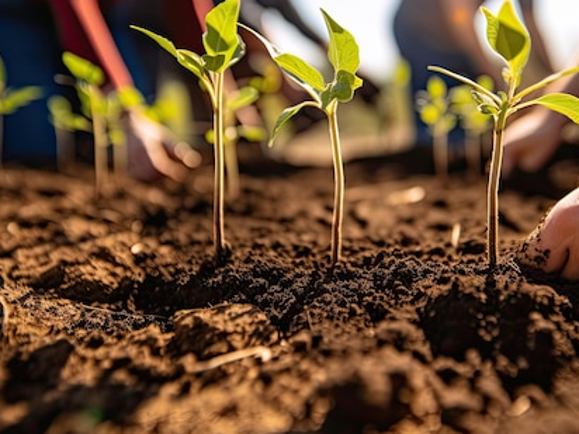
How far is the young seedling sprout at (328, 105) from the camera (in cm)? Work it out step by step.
Edge pixels: (284, 51), (334, 263)
Physical span: about 12.3 cm
Span in pixels = sqrt((334 - 284)^2 + (263 - 51)^2) = 218 px
Focal length: about 640 px
Depth = focal length * physical span / span in pixels = 640 * 12.3 / 218 = 36.1 cm
